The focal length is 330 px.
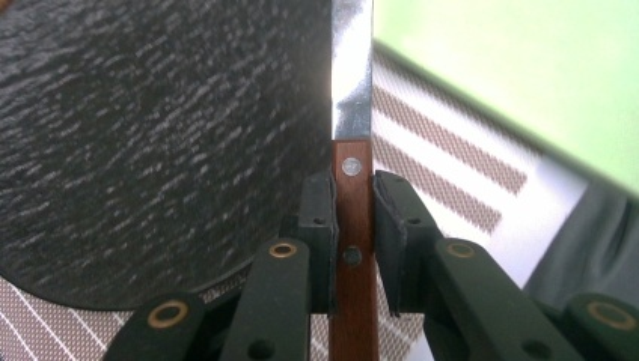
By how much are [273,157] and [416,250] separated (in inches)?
3.77

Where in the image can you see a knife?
[351,218]

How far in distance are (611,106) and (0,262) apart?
28.8 centimetres

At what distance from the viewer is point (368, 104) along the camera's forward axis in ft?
0.325

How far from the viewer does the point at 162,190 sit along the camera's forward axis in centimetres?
15.8

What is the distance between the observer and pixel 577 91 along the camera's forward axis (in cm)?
15.7

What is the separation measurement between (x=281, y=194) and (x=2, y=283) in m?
0.154

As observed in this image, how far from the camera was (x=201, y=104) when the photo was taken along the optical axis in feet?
0.559

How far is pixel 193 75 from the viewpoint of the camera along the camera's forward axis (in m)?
0.176

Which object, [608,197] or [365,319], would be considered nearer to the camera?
[365,319]

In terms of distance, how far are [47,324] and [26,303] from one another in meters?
0.017

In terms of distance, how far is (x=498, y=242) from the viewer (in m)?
0.146

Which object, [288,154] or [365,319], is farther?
[288,154]

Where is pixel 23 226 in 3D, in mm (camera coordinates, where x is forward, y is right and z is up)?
(152, -139, -21)

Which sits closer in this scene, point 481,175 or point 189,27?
point 481,175

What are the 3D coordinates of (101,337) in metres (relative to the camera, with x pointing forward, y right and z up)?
(0.154, -0.103, -0.074)

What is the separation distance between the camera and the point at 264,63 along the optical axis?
0.556 ft

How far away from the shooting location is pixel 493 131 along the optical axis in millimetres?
159
